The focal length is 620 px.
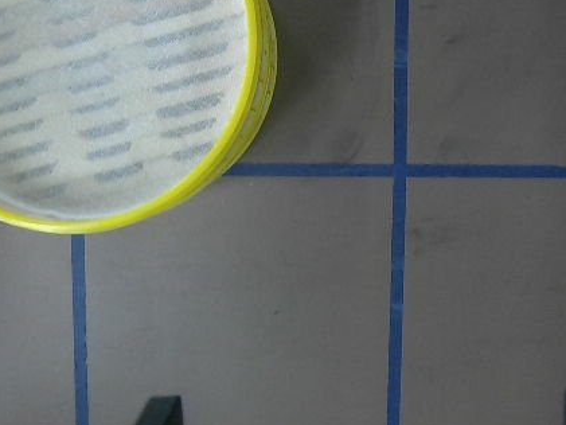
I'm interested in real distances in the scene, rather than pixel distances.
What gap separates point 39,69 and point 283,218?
196 millimetres

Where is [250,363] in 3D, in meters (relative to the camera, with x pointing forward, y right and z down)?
(0.496, -0.025, 0.117)

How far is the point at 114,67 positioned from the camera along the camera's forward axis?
37.7 cm

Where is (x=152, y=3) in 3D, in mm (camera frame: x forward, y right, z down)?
(369, -78, -125)

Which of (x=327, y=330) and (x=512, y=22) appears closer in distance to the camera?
(x=512, y=22)

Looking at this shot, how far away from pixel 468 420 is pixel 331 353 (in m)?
0.12

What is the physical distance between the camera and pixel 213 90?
0.38 m

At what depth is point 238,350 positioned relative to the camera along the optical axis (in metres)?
0.49

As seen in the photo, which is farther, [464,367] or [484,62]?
[464,367]

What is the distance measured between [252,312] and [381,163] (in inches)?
5.98

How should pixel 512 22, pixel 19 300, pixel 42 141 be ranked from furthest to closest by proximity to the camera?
pixel 19 300 → pixel 512 22 → pixel 42 141

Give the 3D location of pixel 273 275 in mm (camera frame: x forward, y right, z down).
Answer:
(482, -7, 48)

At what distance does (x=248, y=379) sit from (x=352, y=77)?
0.25m

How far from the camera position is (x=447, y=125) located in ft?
1.48

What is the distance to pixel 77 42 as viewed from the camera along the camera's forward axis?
1.234 feet

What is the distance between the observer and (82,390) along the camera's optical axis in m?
0.51

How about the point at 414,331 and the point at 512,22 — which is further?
the point at 414,331

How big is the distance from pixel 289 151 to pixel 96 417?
26.1cm

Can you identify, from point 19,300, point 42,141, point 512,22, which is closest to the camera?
point 42,141

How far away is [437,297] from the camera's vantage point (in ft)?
1.56

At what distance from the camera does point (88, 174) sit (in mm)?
387

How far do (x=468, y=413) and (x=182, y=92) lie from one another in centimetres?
32.9

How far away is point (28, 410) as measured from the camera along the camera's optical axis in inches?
20.33
